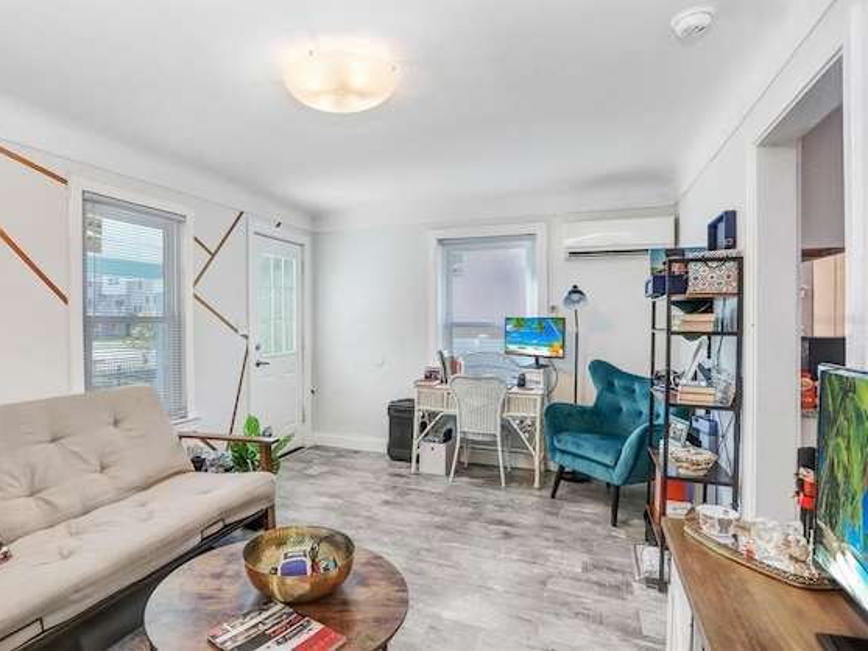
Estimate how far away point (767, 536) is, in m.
1.216
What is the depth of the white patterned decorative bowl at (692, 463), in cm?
224.6
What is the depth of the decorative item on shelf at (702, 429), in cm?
248.0
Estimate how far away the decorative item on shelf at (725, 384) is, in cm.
218.4
